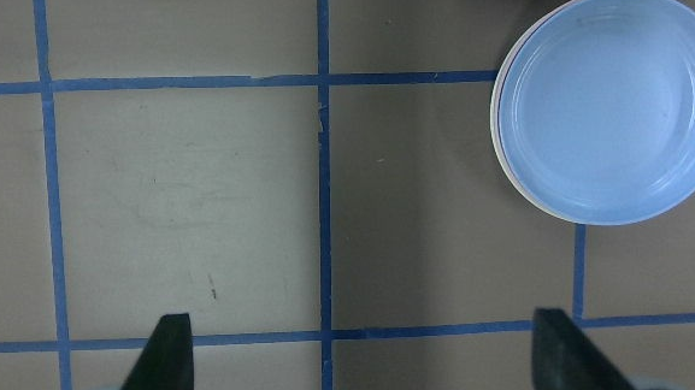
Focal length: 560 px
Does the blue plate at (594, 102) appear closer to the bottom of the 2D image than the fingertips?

no

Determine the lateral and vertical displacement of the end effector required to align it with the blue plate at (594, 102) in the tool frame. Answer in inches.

right: 9.3 in, up: 1.5 in

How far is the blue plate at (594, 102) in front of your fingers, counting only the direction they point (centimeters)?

~35.3 cm

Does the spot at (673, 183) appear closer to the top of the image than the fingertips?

yes

